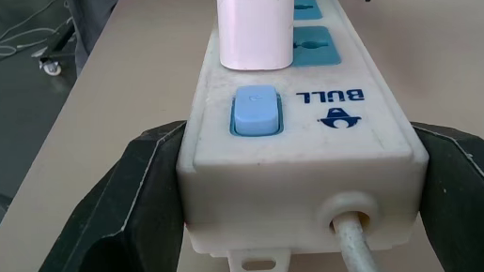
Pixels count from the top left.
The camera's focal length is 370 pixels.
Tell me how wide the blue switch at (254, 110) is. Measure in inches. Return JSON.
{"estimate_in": 0.5}

